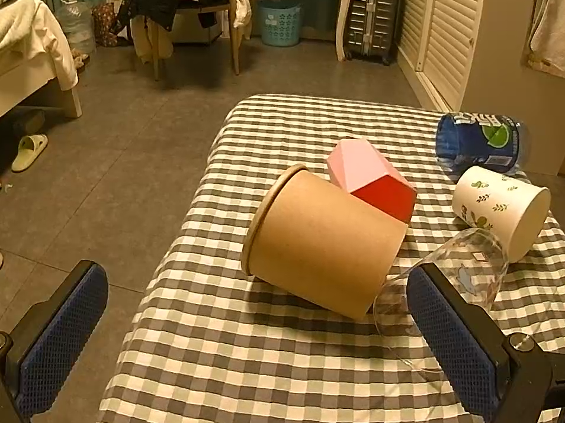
Input: Suppose the white paper cup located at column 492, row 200 gets bumped leftward in the photo. Does that move it toward the centre?
Output: yes
Input: If this picture were projected onto a screen, which side would the white paper cup be on for the audience in front: left or right?
Output: right
